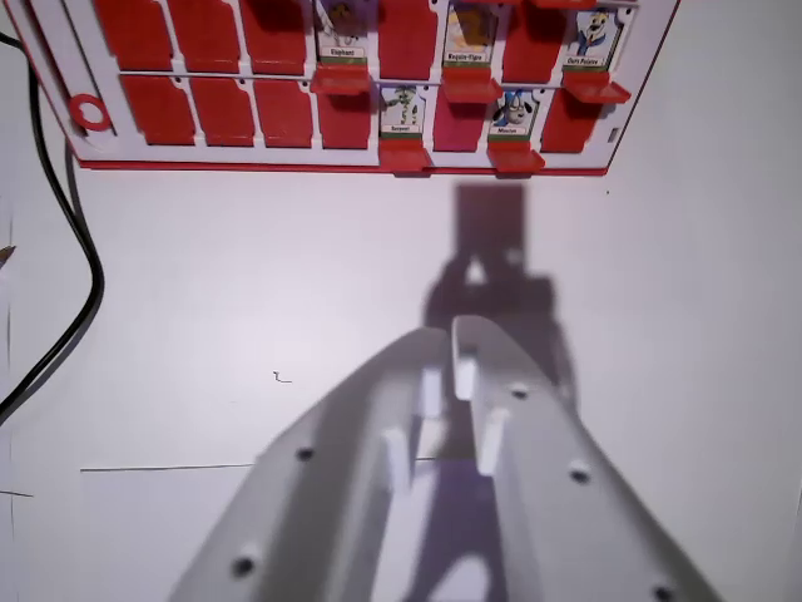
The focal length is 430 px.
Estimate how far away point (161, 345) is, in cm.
25.2
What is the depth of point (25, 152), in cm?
24.9
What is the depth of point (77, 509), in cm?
24.6
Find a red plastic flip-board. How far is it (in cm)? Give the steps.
Location: (226, 107)
Opposite edges: (44, 88), (642, 88)
Apparent size = 642 - 44 = 598 px
Actual size ≈ 30.4 cm
Distance from the camera = focal length × actual size / apparent size = 430 × 30.4 / 598 = 21.9 cm
